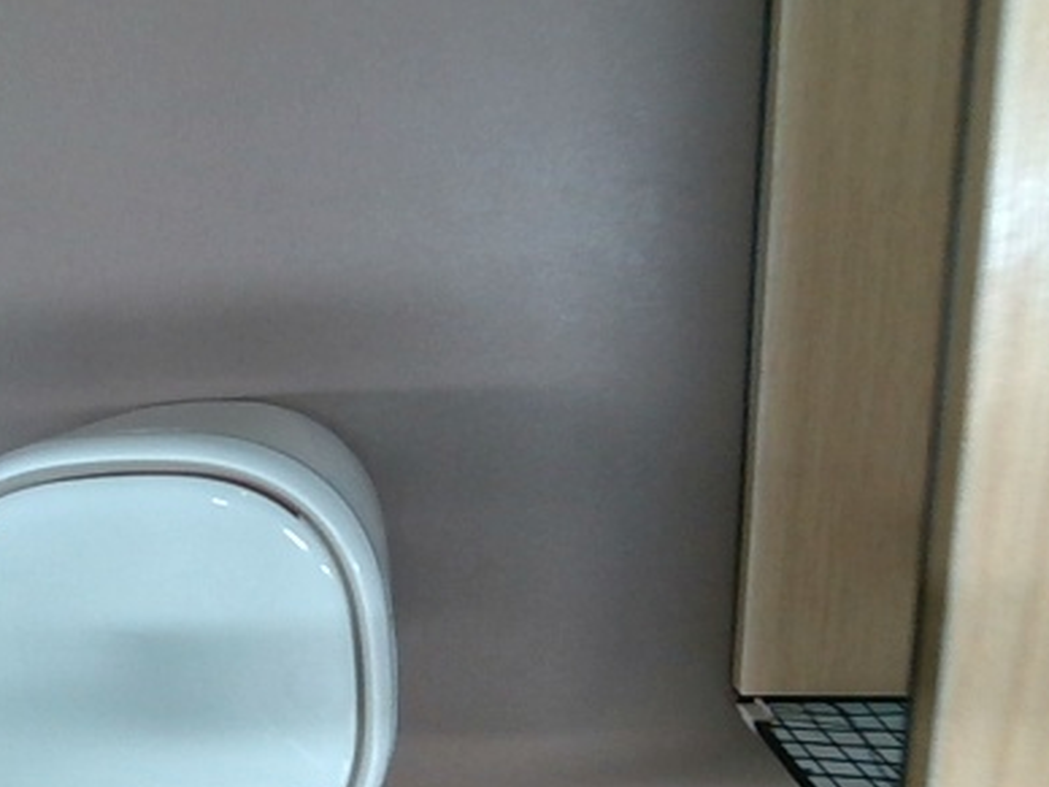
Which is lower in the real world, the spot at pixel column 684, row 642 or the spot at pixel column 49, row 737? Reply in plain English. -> The one that's lower is the spot at pixel column 684, row 642.
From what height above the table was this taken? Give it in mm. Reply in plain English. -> The lens's height over the table is 394 mm.
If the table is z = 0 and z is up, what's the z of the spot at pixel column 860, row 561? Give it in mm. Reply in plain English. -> Measured up from the table, the spot at pixel column 860, row 561 is at 17 mm.
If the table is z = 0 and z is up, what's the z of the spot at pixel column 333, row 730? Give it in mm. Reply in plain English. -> Measured up from the table, the spot at pixel column 333, row 730 is at 133 mm.
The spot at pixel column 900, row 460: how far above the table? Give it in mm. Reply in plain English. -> The spot at pixel column 900, row 460 is 17 mm above the table.
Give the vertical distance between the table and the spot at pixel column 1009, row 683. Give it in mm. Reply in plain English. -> Measured up from the table, the spot at pixel column 1009, row 683 is at 159 mm.
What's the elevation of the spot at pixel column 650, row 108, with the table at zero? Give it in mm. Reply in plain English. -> The spot at pixel column 650, row 108 is 0 mm above the table.
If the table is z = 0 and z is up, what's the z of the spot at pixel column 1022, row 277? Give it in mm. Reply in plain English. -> Relative to the table, the height of the spot at pixel column 1022, row 277 is 159 mm.
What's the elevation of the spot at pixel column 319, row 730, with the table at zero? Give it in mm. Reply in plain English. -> Relative to the table, the height of the spot at pixel column 319, row 730 is 133 mm.
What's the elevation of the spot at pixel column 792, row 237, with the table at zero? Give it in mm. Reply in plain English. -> Measured up from the table, the spot at pixel column 792, row 237 is at 16 mm.
